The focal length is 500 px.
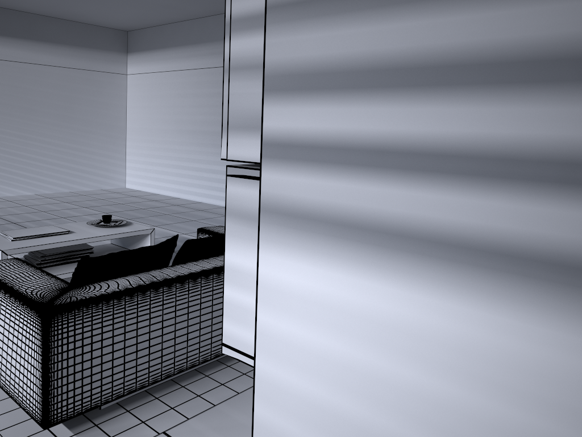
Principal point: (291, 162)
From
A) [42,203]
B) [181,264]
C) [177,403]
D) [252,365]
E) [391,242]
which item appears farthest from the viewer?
[42,203]

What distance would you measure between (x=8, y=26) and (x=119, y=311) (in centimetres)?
767

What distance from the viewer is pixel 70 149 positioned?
905 cm

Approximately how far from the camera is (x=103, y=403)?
2125 mm

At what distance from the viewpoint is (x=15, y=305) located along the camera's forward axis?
2094 mm

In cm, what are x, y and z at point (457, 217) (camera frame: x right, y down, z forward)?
(18, 6, 55)

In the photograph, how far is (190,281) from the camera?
2.43m

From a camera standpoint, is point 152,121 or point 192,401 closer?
point 192,401

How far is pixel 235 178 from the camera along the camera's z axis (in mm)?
1050

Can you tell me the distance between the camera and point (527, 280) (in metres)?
0.50

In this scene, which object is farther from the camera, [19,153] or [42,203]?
[19,153]

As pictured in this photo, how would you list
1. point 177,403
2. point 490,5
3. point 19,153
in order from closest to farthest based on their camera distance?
point 490,5 → point 177,403 → point 19,153

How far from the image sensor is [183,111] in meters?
8.66

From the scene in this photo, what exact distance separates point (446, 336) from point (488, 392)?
0.07 metres

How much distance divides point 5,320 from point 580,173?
93.5 inches

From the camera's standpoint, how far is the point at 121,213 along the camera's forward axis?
708 cm

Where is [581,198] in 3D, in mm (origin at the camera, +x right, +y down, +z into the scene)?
(271, 33, 467)

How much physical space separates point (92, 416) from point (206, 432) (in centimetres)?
51

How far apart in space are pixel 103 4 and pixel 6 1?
1485 millimetres

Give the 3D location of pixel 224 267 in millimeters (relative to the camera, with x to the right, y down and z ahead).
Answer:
(-144, 226, 1079)

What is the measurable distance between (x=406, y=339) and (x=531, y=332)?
0.47 feet

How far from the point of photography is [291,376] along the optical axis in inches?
28.0
